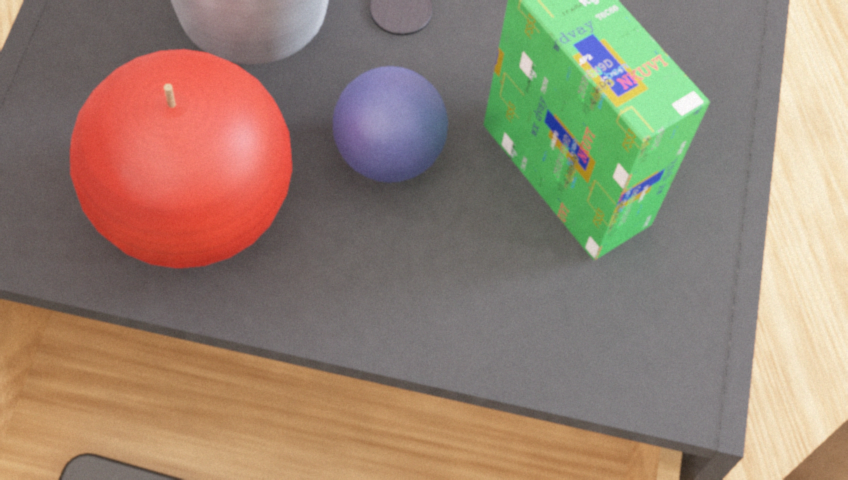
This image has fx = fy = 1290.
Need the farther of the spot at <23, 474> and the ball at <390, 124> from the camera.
The spot at <23, 474>.
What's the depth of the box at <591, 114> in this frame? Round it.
About 0.42 meters.
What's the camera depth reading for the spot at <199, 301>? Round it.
About 0.46 meters.
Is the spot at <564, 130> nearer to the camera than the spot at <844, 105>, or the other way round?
The spot at <564, 130>.
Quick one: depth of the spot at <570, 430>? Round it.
About 0.55 meters.
